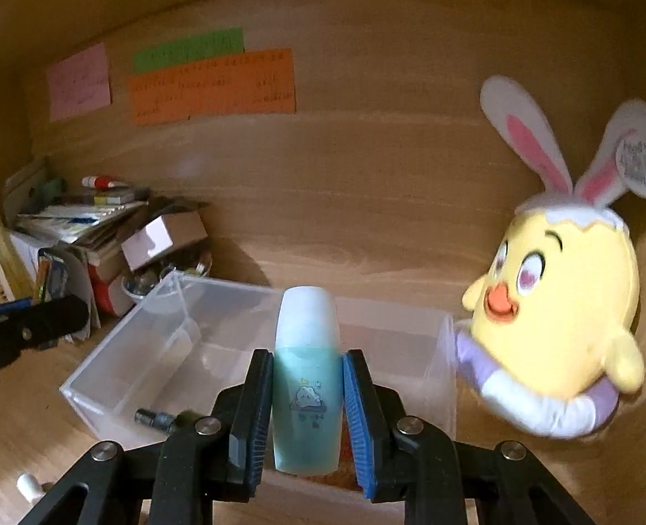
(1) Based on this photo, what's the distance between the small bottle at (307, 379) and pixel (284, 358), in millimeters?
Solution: 11
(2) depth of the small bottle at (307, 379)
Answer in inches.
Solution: 4.3
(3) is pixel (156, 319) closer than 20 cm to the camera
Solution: No
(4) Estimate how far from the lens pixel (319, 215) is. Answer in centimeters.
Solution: 35.0
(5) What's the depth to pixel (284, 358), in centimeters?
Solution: 11.3
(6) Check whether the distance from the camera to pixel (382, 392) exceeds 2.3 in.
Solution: Yes
